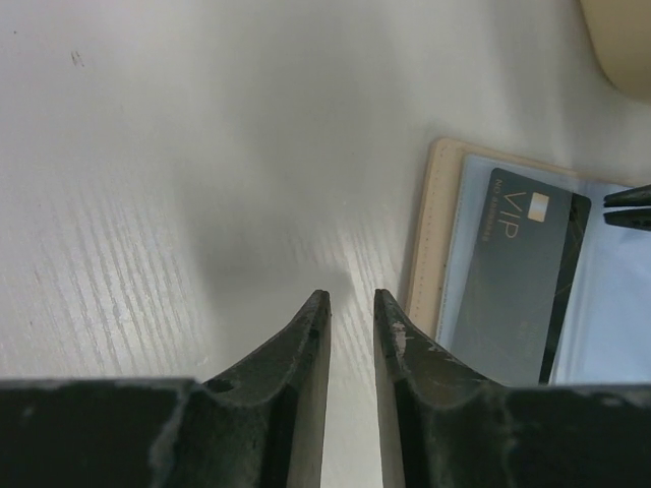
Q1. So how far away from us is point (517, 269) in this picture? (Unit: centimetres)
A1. I'd say 17.8 cm.

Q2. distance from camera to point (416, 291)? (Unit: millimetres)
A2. 171 mm.

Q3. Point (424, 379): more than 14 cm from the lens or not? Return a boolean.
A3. false

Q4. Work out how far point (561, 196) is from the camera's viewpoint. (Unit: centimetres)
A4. The camera is 18.0 cm from point (561, 196).

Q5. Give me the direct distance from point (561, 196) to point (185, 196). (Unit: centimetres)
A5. Straight line: 15.1 cm.

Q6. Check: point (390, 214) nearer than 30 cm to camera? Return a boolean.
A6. true

